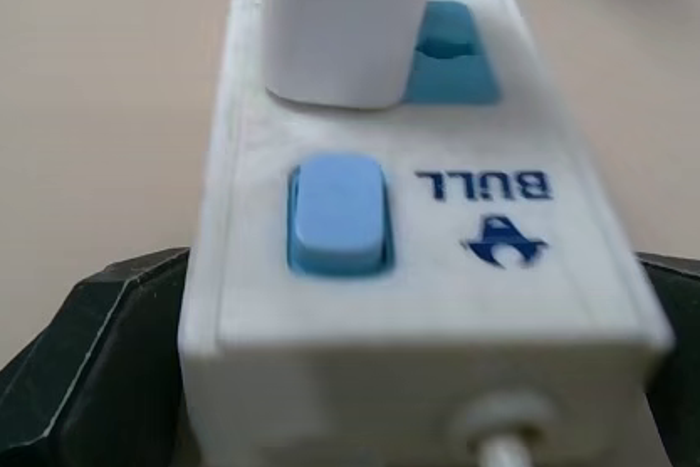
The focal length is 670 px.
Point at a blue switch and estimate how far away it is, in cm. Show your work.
Pixel: (338, 214)
Endpoints: (287, 215), (388, 215)
Size in the image = 388 - 287 = 101 px
Physical size ~ 1.2 cm
Depth = focal length * physical size / size in the image = 670 * 1.2 / 101 = 8.0 cm
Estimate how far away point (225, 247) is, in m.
0.078
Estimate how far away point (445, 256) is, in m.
0.078
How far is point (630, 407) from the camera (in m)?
0.079
